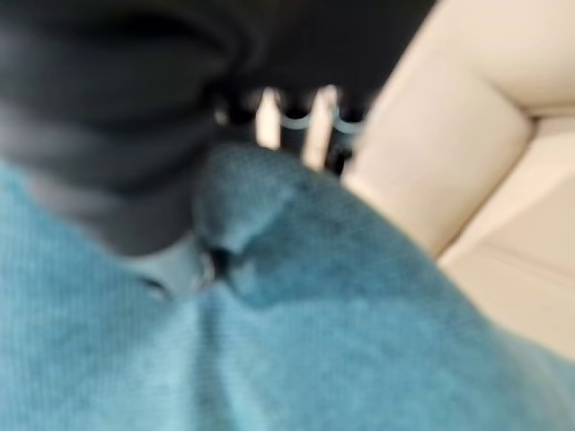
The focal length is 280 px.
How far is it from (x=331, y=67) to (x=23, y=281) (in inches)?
3.96

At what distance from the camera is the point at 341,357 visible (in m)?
0.09

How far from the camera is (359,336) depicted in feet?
0.28

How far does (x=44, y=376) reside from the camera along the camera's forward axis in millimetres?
78

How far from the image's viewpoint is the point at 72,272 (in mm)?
83

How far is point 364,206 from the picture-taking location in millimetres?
89

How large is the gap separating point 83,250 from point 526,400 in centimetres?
14.1

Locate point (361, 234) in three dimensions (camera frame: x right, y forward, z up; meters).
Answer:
(0.027, 0.086, -0.002)

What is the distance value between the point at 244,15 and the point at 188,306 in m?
0.08

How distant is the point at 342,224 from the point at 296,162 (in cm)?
2.5

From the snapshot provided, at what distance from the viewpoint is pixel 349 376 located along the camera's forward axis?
84 mm

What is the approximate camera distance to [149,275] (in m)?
0.08

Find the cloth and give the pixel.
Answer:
(314, 340)

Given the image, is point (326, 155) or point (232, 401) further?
point (326, 155)

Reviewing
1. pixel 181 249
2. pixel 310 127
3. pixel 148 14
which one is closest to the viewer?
pixel 148 14

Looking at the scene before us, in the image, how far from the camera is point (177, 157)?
0.06m

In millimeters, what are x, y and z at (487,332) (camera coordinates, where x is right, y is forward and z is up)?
(66, 88, -32)
